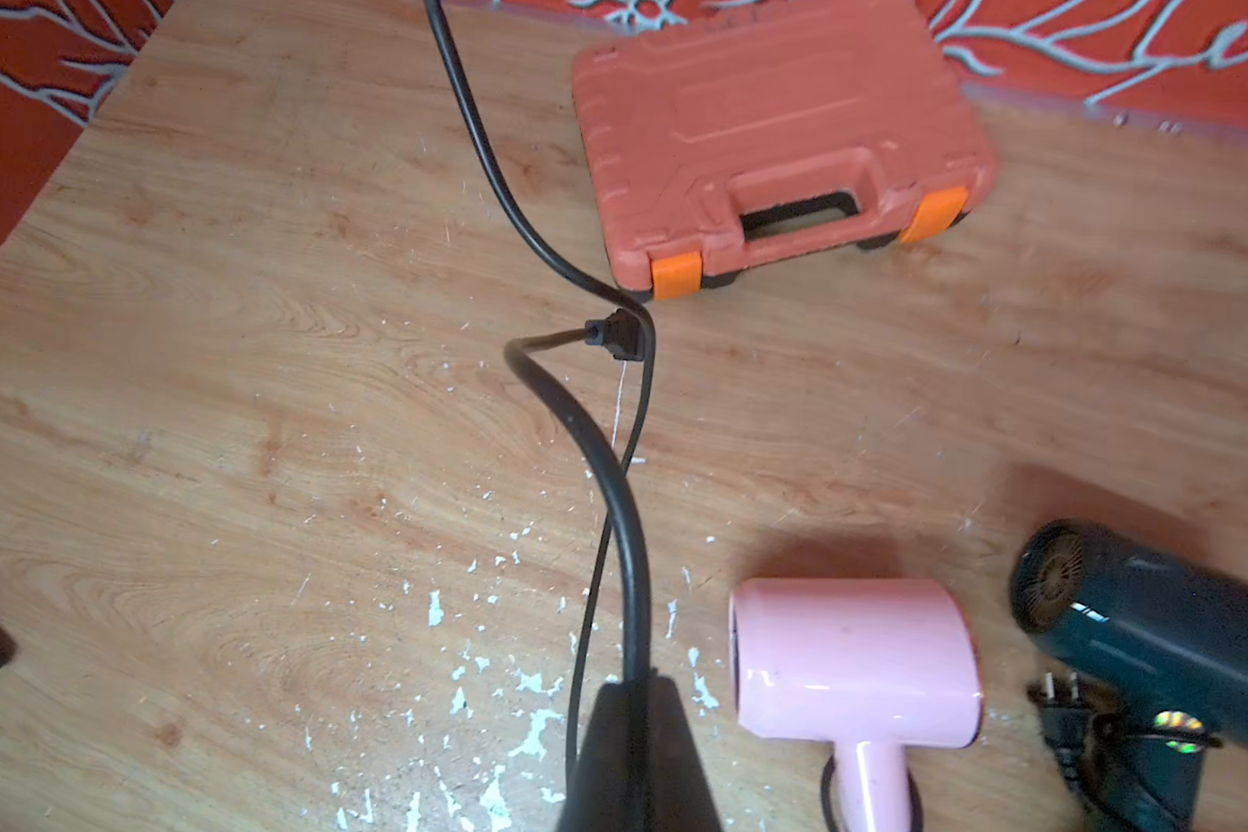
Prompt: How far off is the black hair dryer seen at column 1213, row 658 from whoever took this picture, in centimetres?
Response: Close to 24.7 centimetres.

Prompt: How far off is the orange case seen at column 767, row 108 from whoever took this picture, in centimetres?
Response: Close to 37.6 centimetres.

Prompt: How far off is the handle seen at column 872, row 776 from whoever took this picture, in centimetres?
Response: Close to 25.9 centimetres.

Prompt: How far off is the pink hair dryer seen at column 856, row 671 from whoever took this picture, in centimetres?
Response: Close to 25.2 centimetres.

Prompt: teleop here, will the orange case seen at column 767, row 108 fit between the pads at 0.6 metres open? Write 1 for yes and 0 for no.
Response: 1

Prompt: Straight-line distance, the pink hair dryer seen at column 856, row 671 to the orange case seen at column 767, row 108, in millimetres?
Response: 340 millimetres or so.

